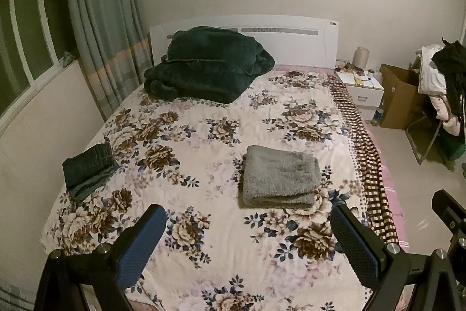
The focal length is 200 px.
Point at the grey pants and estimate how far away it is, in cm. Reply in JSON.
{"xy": [280, 177], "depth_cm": 74.4}
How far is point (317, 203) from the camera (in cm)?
73.8
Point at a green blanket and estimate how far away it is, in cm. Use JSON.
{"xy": [210, 67], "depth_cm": 130.0}
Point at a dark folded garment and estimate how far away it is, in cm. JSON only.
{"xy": [87, 165], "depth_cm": 75.5}
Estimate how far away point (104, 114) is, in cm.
135.4
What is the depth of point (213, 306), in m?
0.50
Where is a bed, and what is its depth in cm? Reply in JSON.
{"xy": [213, 268], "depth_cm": 58.3}
